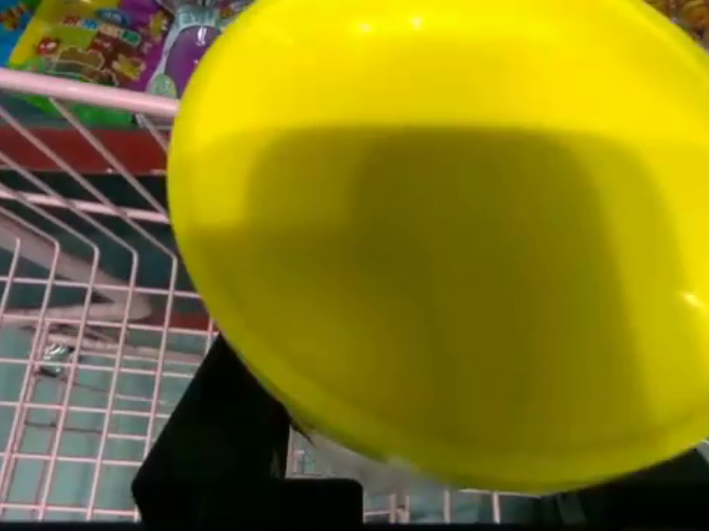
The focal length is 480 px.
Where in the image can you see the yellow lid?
(483,235)

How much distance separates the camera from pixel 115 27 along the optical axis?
418mm

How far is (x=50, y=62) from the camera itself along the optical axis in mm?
400

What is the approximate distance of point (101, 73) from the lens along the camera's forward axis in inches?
15.83

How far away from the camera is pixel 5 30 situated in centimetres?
40.5
